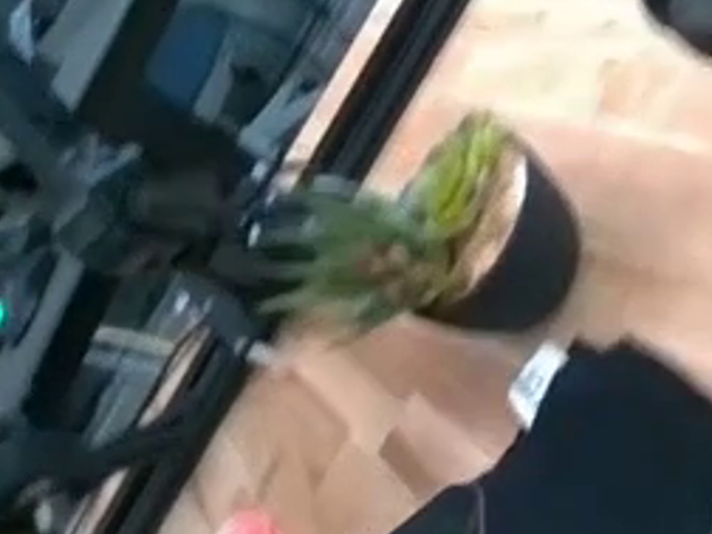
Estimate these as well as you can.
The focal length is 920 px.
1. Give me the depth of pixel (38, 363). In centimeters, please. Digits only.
109.3
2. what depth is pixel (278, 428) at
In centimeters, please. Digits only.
65.6
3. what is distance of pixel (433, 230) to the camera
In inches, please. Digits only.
17.7
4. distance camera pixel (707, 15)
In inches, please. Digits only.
13.1
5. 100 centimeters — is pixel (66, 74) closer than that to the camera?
No.
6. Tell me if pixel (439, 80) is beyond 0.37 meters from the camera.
Yes.
